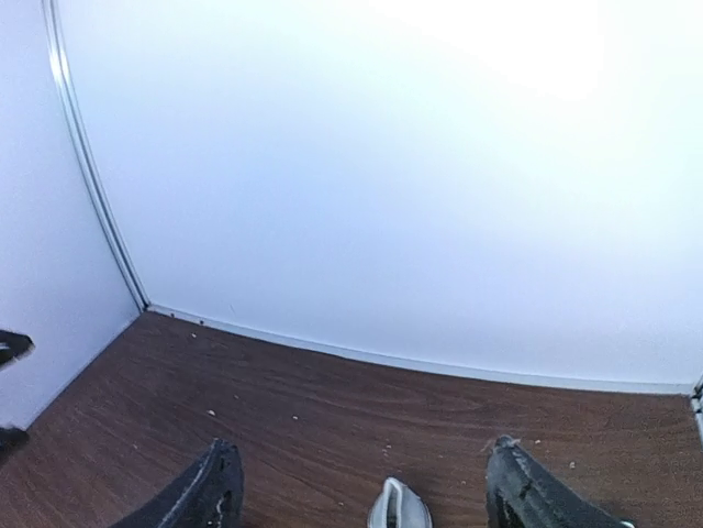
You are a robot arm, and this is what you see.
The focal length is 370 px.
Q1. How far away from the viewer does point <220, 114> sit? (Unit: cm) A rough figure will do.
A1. Approximately 50 cm.

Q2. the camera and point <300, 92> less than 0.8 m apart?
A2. Yes

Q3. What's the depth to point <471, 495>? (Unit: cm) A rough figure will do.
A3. Its depth is about 37 cm.

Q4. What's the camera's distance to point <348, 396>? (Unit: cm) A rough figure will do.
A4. 53 cm or so.

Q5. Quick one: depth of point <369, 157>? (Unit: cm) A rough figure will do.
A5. About 46 cm from the camera.

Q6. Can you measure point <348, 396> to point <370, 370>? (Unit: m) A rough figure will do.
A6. Around 0.06 m.

